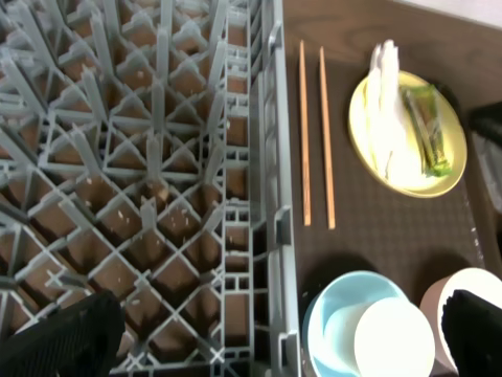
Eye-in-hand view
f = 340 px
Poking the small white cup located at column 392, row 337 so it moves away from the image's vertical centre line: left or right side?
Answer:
Left
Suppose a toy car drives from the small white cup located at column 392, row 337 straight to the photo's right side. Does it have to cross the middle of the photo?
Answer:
No
